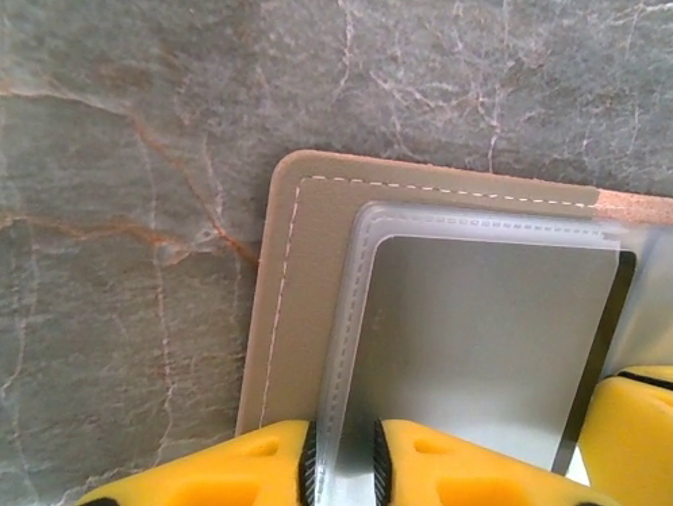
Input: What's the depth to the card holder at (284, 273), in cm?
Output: 8.4 cm.
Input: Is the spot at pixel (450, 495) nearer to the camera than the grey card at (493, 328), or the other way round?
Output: The spot at pixel (450, 495).
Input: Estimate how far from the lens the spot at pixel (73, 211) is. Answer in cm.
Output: 7.3 cm.
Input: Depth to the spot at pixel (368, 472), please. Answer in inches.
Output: 4.0 in.
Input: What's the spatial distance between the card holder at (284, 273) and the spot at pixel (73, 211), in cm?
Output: 3.2 cm.
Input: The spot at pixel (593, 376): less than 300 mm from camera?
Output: Yes.
